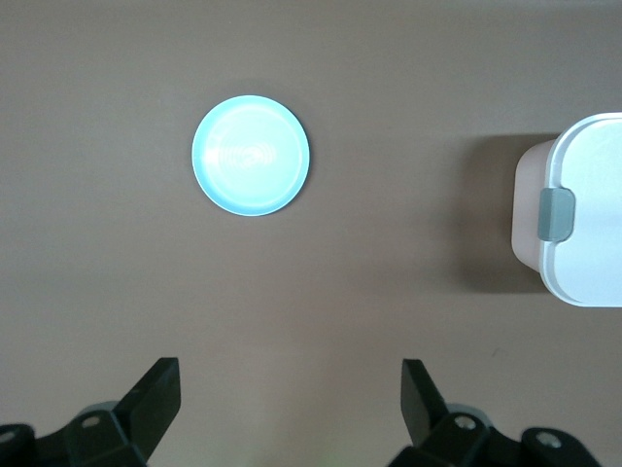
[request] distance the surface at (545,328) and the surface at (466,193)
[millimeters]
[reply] Around 274mm.
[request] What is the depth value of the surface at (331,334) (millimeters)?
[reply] Around 651mm.
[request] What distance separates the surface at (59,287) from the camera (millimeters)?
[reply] Around 654mm.
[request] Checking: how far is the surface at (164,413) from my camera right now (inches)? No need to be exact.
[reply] Around 5in.
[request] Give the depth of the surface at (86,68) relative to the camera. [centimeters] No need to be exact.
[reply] Around 59cm.
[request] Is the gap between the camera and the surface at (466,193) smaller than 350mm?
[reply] No.
